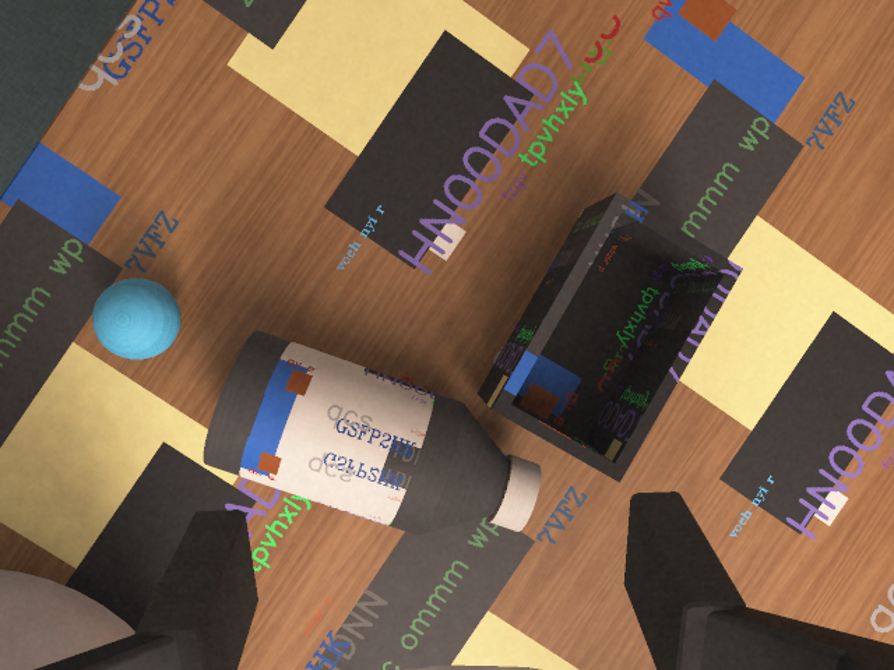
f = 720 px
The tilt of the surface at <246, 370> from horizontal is 33°.
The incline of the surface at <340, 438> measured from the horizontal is 7°.
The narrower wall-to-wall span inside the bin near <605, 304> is 49 mm.
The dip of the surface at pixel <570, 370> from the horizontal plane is 0°.
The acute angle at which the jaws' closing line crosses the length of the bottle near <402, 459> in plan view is 22°.
